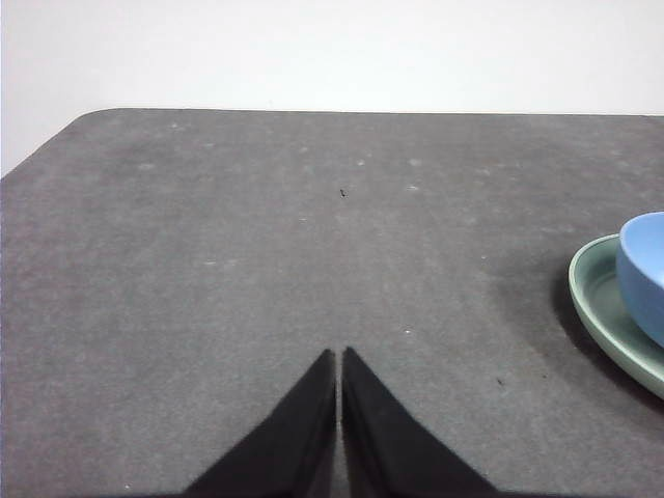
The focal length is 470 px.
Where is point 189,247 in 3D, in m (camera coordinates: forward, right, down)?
(0.379, -0.121, -0.002)

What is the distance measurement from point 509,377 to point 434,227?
175 mm

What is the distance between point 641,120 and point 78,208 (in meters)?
0.783

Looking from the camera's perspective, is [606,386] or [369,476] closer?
[369,476]

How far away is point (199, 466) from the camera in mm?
223

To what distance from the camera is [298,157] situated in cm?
54.9

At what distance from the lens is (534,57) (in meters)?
0.683

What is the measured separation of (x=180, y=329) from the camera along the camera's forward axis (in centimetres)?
30.0

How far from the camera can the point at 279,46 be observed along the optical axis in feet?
2.105

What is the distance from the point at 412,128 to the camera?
25.81 inches

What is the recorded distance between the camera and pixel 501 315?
32.6cm

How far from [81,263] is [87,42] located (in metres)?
0.410

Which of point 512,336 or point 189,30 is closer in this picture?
point 512,336

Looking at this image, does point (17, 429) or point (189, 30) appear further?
point (189, 30)

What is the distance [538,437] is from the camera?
9.65 inches

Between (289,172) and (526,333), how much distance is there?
0.301 metres

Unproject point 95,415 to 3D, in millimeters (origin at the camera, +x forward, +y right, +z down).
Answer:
(244, -126, 86)

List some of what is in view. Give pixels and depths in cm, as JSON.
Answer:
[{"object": "green plate", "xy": [607, 312], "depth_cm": 32.4}, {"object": "blue bowl", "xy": [645, 272], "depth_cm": 26.6}]
